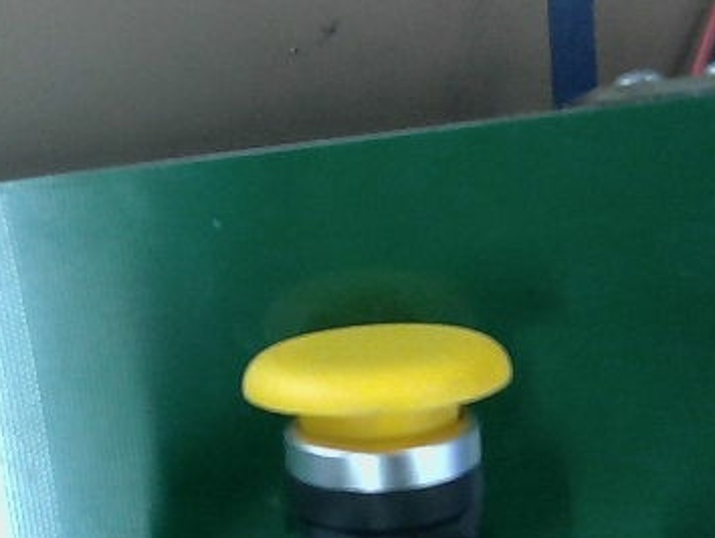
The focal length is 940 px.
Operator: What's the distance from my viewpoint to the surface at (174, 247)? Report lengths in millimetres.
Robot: Roughly 160 mm.
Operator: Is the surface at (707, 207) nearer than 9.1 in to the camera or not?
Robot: yes
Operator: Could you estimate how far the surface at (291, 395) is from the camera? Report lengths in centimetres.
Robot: Approximately 14.2 cm.
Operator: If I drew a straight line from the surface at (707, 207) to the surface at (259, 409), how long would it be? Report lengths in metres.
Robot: Looks like 0.082 m.
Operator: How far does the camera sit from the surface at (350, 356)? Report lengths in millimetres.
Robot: I'd say 145 mm.
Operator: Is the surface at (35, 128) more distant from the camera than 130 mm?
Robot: yes
